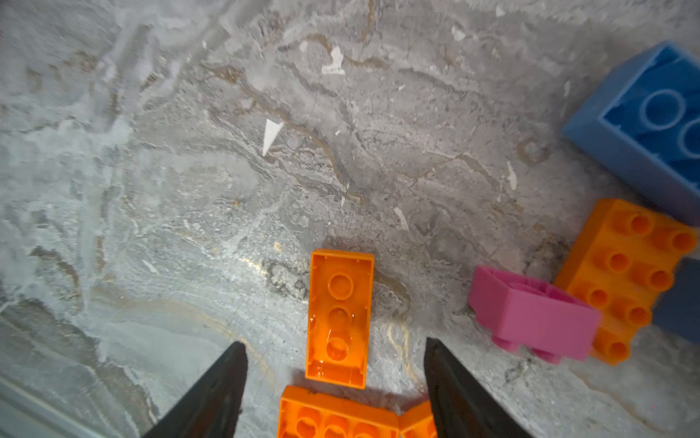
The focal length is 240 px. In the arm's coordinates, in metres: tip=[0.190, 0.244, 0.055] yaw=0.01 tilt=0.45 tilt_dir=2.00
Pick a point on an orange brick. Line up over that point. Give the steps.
Orange brick: pixel (314, 414)
Where the gripper would land: (342, 314)
Gap right in the image ≈ -0.016 m
Gap up in the image ≈ -0.056 m
Image right, in the arm's axes = (cos(yaw), sin(yaw)) = (cos(0.01), sin(0.01)) = (1.000, 0.010)
Image up, in the arm's axes = (-sin(yaw), cos(yaw)) = (-0.010, 1.000)
Move = gap right · image right + gap up · image up = -0.016 · (1.000, 0.010) + (-0.056) · (-0.010, 1.000) = (-0.015, -0.056) m
Goal = tip + move = (0.190, 0.244) + (-0.015, -0.056) = (0.175, 0.188) m
Length of the move = √((-0.015)² + (-0.056)²) = 0.058 m
Lined up already (within 0.02 m)? 0.058 ≥ 0.02, so no
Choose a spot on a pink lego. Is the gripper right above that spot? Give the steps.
Pink lego: pixel (528, 312)
Where the gripper would land: (342, 314)
Gap right in the image ≈ 0.075 m
Gap up in the image ≈ 0.015 m
Image right, in the arm's axes = (cos(yaw), sin(yaw)) = (cos(0.01), sin(0.01)) = (1.000, 0.010)
Image up, in the arm's axes = (-sin(yaw), cos(yaw)) = (-0.010, 1.000)
Move = gap right · image right + gap up · image up = 0.075 · (1.000, 0.010) + 0.015 · (-0.010, 1.000) = (0.075, 0.016) m
Goal = tip + move = (0.190, 0.244) + (0.075, 0.016) = (0.265, 0.260) m
Length of the move = √(0.075² + 0.016²) = 0.077 m
Lined up (within 0.02 m)? 0.077 ≥ 0.02, so no
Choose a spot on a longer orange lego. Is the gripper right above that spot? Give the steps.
Longer orange lego: pixel (341, 269)
Where the gripper would land: (342, 314)
Gap right in the image ≈ 0.000 m
Gap up in the image ≈ 0.022 m
Image right, in the arm's axes = (cos(yaw), sin(yaw)) = (cos(0.01), sin(0.01)) = (1.000, 0.010)
Image up, in the arm's axes = (-sin(yaw), cos(yaw)) = (-0.010, 1.000)
Move = gap right · image right + gap up · image up = 0.000 · (1.000, 0.010) + 0.022 · (-0.010, 1.000) = (0.000, 0.022) m
Goal = tip + move = (0.190, 0.244) + (0.000, 0.022) = (0.190, 0.266) m
Length of the move = √(0.000² + 0.022²) = 0.022 m
Lined up (within 0.02 m)? 0.022 ≥ 0.02, so no
